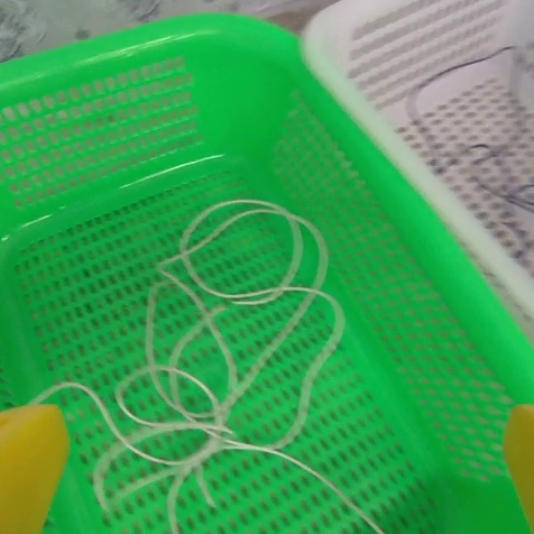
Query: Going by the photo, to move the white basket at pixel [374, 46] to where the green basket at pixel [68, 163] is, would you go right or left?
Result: Left.
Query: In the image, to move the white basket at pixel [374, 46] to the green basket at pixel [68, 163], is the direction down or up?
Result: Down.
